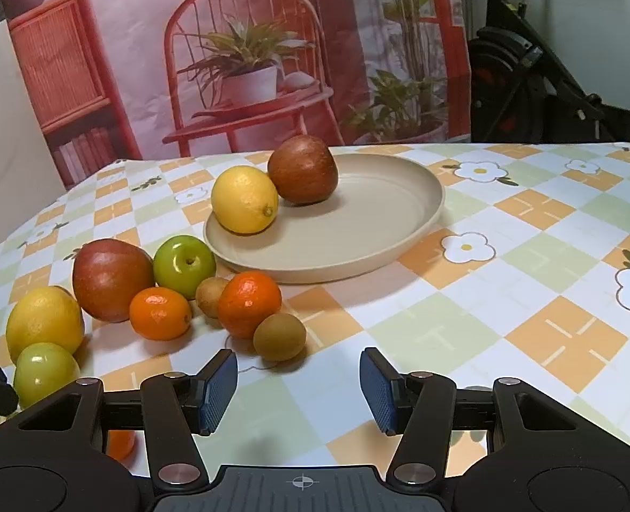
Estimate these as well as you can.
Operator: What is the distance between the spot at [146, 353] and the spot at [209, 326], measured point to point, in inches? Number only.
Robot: 1.9
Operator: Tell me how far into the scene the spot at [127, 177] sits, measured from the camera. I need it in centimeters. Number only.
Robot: 57.9
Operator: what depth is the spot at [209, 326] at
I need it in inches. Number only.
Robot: 10.0
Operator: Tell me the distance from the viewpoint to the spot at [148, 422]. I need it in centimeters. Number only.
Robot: 7.1
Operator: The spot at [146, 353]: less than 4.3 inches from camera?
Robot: no
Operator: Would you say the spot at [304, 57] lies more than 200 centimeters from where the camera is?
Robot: no
